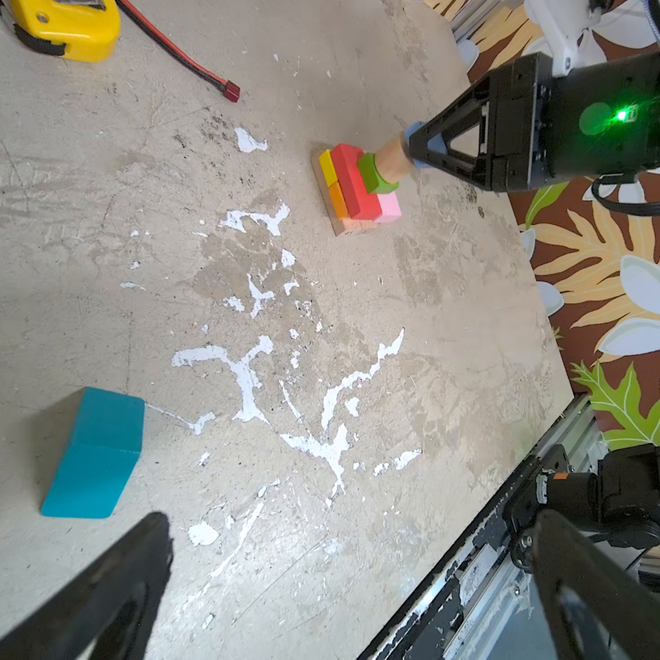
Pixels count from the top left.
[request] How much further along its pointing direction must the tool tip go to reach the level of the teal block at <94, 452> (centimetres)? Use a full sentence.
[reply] In the gripper's forward direction, the gap from the tips to the teal block at <94, 452> measures 6.8 centimetres.
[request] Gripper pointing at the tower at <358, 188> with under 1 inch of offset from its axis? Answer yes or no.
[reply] no
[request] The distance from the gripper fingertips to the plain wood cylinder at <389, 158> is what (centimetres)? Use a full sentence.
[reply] Right now, the plain wood cylinder at <389, 158> is 28.0 centimetres from the gripper tips.
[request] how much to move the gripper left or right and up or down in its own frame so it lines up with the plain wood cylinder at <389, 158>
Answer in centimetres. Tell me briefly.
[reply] Move 3.4 centimetres right and 6.6 centimetres up.
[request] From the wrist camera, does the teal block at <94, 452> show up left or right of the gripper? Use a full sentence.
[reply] The side of the gripper that the teal block at <94, 452> is on is the left.
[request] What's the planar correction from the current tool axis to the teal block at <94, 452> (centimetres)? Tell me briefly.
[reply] Move 11.8 centimetres left and 3.8 centimetres down.
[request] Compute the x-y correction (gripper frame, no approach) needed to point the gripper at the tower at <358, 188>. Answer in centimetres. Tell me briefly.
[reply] Move 1.0 centimetres right and 4.3 centimetres up.
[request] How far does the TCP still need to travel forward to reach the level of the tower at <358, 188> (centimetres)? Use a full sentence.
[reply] In the pointing direction, the distance still to close between the jaws and the tower at <358, 188> is 27.6 centimetres.
